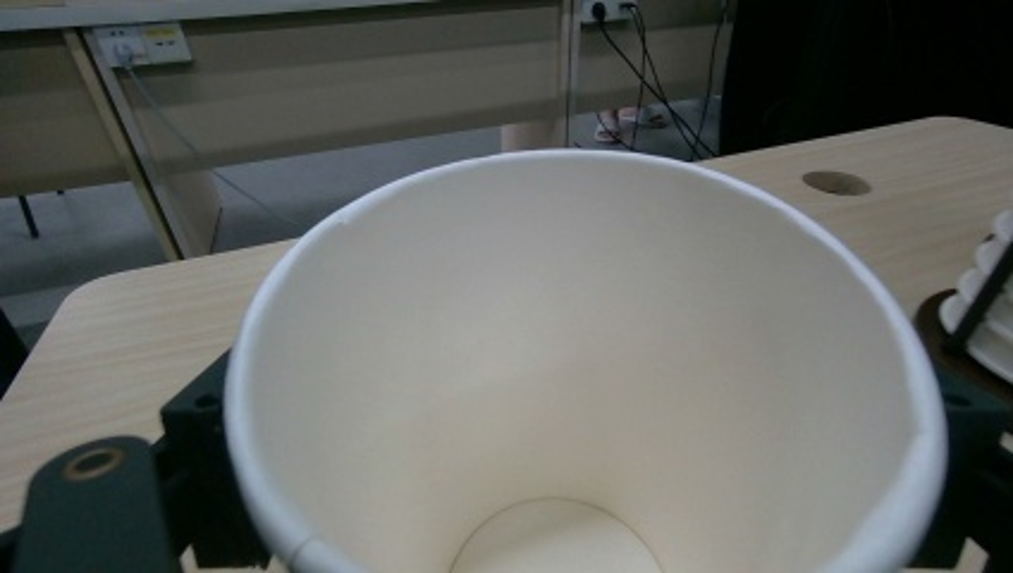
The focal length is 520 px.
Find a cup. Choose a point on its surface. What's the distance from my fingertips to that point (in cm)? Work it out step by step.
Where the fingertips would meet: at (550, 321), depth ≈ 11.4 cm
Cup: at (574, 383), depth ≈ 14.6 cm
Forward = object depth − fingertip depth = 14.6 − 11.4 = 3.2 cm
Right of the fingertips ≈ 1.0 cm
Down from the fingertips ≈ 1.9 cm
Total distance = √(forward² + right² + down²) = √(3.2² + 1.0² + 1.9²) = 3.9 cm
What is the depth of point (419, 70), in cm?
142.3
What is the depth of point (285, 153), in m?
1.422
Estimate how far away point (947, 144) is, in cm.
46.1
